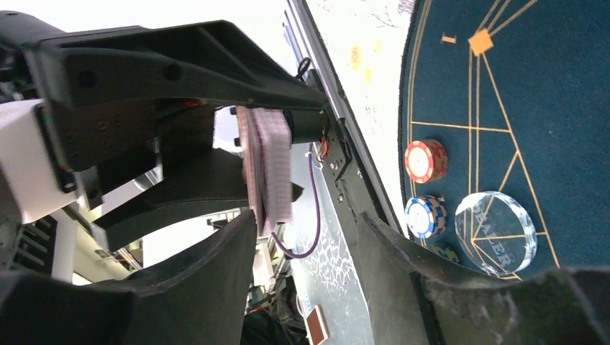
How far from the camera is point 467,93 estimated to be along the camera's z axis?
0.809ft

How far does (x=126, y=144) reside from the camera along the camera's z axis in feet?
0.54

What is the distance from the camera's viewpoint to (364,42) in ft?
1.29

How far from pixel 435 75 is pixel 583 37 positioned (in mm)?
114

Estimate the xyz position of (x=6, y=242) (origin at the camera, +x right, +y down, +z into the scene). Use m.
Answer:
(-0.130, 0.029, 0.133)

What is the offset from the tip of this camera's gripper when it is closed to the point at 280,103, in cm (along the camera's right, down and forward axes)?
(-1.4, -5.6, 1.1)

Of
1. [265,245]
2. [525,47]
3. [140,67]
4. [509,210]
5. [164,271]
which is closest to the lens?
[164,271]

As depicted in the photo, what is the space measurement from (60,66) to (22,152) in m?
0.05

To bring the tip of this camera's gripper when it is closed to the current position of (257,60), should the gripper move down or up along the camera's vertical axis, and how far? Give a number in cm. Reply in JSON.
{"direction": "up", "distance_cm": 8.4}

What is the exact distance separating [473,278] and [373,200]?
359 millimetres

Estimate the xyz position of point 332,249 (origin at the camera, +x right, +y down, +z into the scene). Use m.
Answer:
(0.046, 0.135, 0.577)

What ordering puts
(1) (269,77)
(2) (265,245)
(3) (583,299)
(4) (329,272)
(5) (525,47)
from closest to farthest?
1. (3) (583,299)
2. (1) (269,77)
3. (5) (525,47)
4. (4) (329,272)
5. (2) (265,245)

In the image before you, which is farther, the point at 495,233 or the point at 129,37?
the point at 495,233

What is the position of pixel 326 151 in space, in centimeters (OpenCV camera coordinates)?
(3.2, -4.2, 52.7)

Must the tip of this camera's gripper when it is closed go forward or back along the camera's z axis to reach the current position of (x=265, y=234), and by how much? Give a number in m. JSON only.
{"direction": "forward", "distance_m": 0.021}

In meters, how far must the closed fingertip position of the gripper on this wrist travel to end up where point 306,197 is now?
0.54

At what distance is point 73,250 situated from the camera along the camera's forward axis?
383.2 cm

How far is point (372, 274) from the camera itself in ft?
0.38

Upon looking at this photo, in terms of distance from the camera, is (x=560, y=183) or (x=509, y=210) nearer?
(x=560, y=183)

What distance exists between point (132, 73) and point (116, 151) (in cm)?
5.2

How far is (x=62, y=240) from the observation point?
12.191 ft

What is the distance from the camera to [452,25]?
25.2 cm

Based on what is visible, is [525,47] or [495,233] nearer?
[525,47]

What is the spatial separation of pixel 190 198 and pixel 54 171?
6.7 cm

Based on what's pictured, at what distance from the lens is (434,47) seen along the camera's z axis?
274 mm

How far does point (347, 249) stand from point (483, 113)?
334 millimetres

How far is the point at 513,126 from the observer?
215mm
